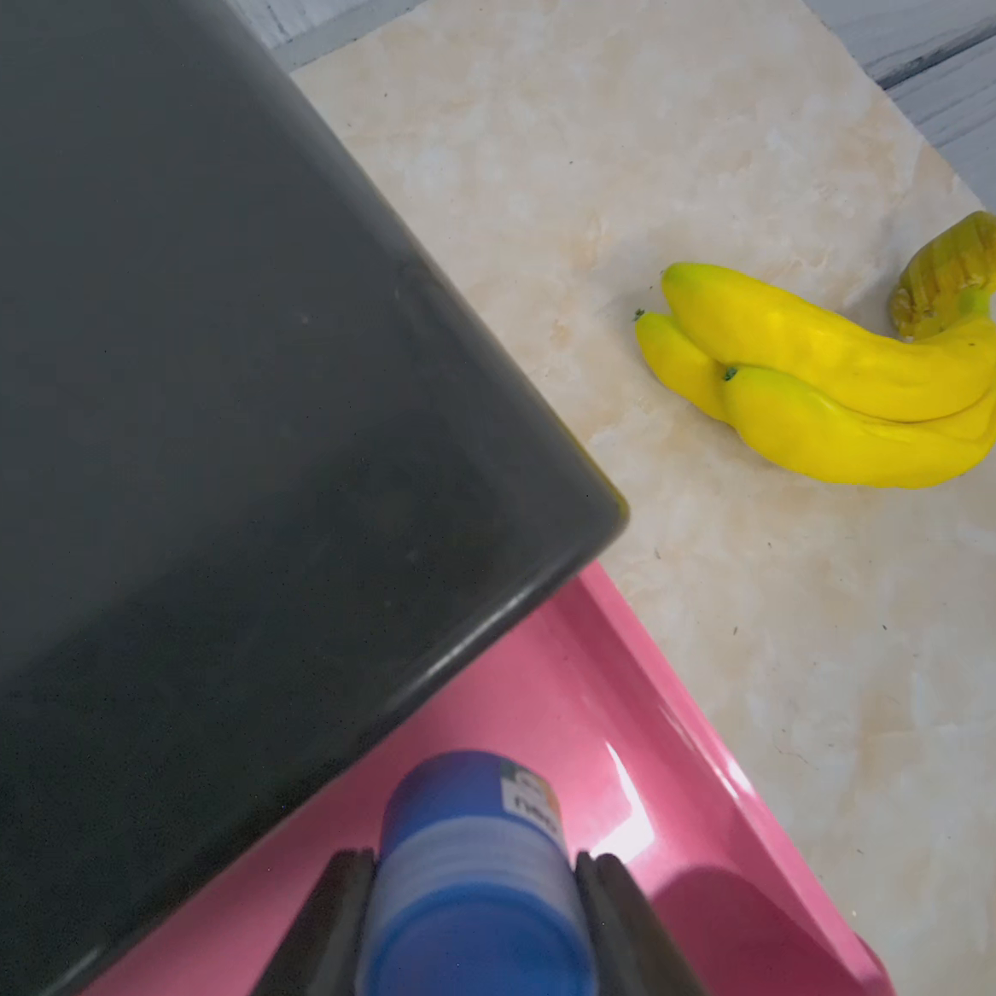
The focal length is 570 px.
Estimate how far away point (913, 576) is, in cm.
27.7
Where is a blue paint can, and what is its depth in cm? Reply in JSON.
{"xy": [472, 958], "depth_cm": 7.0}
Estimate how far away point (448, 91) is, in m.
0.314
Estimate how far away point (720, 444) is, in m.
0.282
